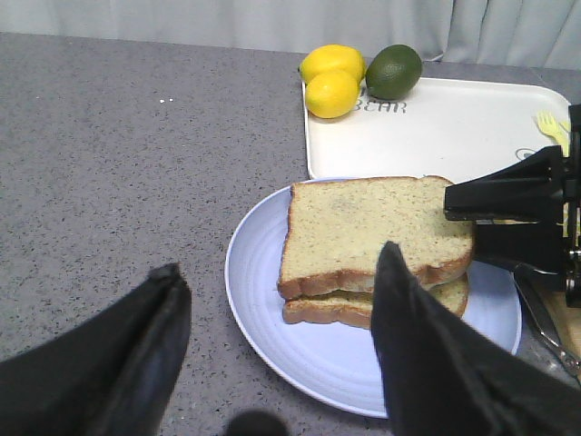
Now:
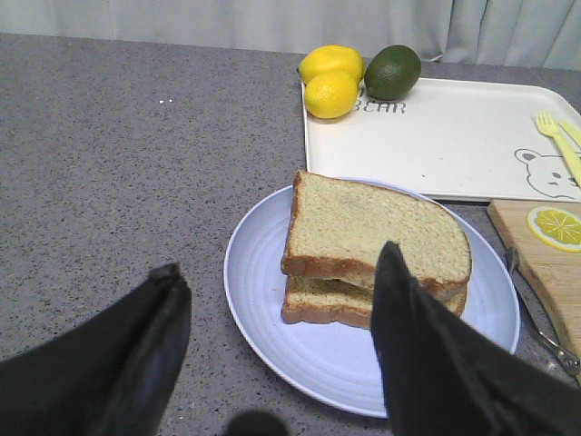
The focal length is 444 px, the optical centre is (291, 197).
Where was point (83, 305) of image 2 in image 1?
[84, 305]
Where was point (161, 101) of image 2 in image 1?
[161, 100]
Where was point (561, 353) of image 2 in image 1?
[563, 354]
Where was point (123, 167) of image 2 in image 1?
[123, 167]
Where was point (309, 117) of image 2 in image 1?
[309, 117]
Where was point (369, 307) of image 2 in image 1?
[369, 307]
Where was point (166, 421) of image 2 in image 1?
[167, 421]
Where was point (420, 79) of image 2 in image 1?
[421, 79]
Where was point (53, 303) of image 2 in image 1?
[53, 303]
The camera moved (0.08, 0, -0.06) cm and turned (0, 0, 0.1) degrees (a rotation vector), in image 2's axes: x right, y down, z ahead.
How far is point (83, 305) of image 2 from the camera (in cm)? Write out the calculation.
Match in image 1: (84, 305)
Lens distortion: small
With the camera's turn undone = (84, 305) rotated by (0, 0, -0.1) degrees = (84, 305)
Shift in x = 84 - 83 = 1 px, too small to triangulate
Depth: about 33.6 cm
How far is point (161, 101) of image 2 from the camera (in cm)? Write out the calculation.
Match in image 1: (161, 100)
Lens distortion: small
With the camera's turn undone = (161, 100) rotated by (0, 0, -0.1) degrees = (161, 100)
Shift in y = 100 - 101 = -1 px, too small to triangulate
Depth: about 57.3 cm
